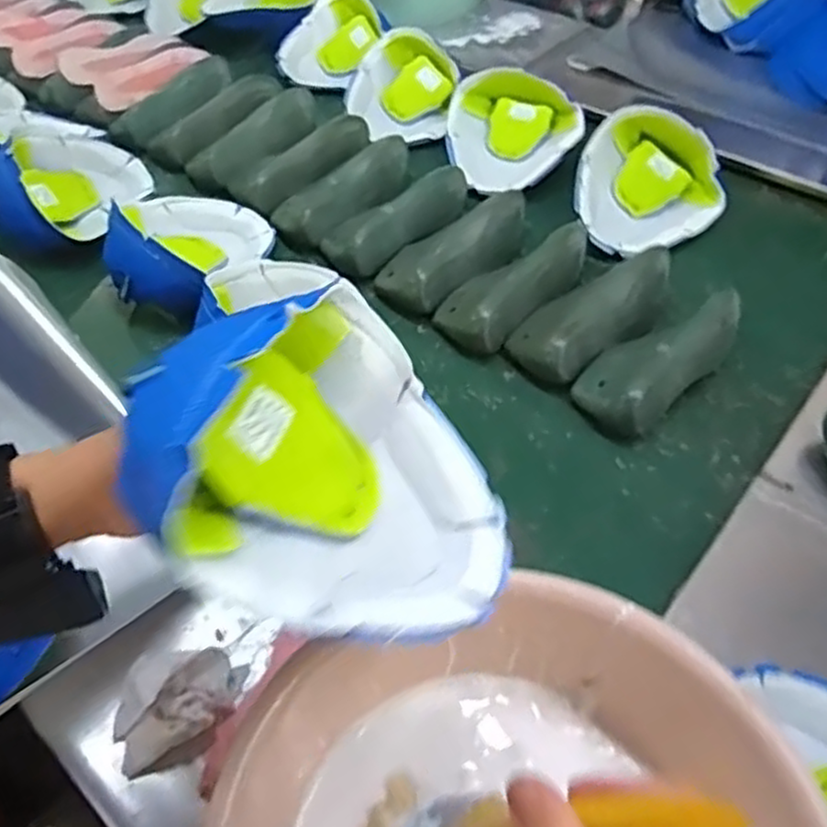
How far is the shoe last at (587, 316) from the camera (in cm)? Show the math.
Endpoints: (512, 359), (670, 255)
True size ≈ 20.2 cm
Apparent size = √((670 - 512)² + (359 - 255)²) = 189 px
Focal length ≈ 730 px
Depth = focal length · true size / apparent size = 730 · 20.2 / 189 = 78.0 cm
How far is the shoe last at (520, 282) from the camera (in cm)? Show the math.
Endpoints: (449, 340), (583, 228)
True size ≈ 19.5 cm
Apparent size = √((583 - 449)² + (340 - 228)²) = 175 px
Depth = focal length · true size / apparent size = 730 · 19.5 / 175 = 81.3 cm
